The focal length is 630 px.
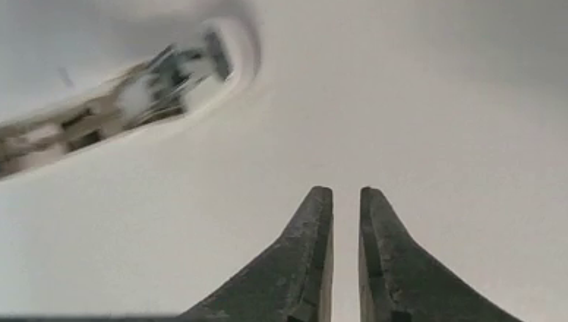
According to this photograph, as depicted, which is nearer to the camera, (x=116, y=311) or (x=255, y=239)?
(x=255, y=239)

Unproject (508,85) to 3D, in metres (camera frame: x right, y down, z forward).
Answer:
(0.060, -0.020, 0.162)

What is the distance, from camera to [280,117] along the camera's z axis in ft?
0.728

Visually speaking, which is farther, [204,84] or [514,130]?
[204,84]

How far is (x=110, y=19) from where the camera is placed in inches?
10.95

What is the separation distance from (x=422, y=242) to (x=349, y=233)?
1.11 inches

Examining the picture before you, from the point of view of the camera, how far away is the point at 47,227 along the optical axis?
0.357 metres

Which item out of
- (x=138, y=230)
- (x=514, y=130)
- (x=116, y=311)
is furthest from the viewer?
(x=116, y=311)

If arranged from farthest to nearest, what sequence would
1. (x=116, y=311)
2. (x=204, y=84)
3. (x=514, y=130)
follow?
(x=116, y=311) > (x=204, y=84) > (x=514, y=130)

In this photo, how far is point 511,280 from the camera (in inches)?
6.81

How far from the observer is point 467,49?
0.550 ft

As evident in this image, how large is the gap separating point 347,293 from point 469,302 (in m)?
0.138

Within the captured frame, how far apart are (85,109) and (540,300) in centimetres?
17.6

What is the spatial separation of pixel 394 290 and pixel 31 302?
349mm

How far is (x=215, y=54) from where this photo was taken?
218 mm

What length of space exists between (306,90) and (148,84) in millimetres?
64

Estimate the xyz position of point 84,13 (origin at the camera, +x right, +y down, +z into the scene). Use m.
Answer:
(-0.089, -0.067, 0.291)

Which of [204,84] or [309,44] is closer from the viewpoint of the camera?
[309,44]

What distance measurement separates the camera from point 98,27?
0.938ft

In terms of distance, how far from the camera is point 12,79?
350 millimetres

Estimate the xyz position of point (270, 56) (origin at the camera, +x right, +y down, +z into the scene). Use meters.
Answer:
(-0.004, -0.036, 0.219)

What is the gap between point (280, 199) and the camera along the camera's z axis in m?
0.230
